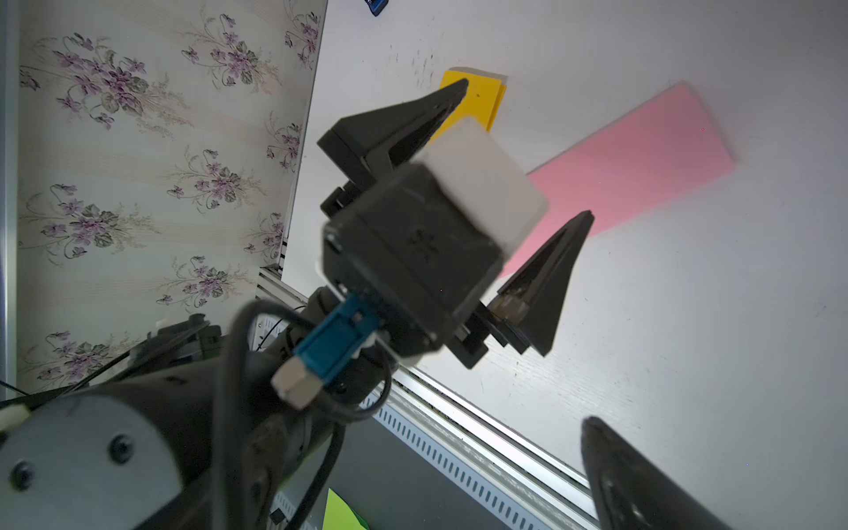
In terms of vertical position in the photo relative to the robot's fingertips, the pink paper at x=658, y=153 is further up.
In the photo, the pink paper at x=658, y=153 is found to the right of the gripper.
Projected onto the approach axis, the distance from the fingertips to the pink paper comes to 297 millimeters.
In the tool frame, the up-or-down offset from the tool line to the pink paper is 41 millimeters up.
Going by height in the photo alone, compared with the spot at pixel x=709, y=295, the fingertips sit lower.
